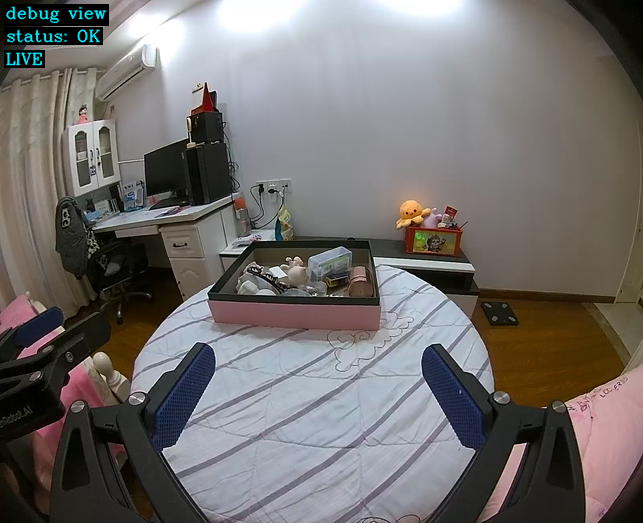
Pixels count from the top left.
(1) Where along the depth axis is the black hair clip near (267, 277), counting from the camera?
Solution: Close to 443 mm.
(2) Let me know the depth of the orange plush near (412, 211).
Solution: Around 1281 mm.
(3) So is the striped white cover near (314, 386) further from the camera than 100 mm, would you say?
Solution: yes
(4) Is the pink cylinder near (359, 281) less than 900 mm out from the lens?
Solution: yes
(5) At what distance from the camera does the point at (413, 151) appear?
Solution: About 1265 mm.
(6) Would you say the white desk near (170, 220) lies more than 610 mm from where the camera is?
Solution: yes
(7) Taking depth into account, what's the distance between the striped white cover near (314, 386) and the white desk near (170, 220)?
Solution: Approximately 1316 mm.
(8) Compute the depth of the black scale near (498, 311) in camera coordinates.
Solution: It's 1380 mm away.
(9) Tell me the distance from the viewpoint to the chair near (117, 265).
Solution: The chair near (117, 265) sits about 1450 mm away.
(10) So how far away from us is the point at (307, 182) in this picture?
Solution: Maybe 1502 mm.
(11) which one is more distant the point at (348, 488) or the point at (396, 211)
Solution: The more distant is the point at (396, 211).
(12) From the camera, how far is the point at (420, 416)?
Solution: I'd say 231 mm.
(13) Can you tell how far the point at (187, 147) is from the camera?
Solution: Depth: 1184 mm.
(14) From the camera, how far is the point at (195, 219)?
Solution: 1187 mm, roughly.
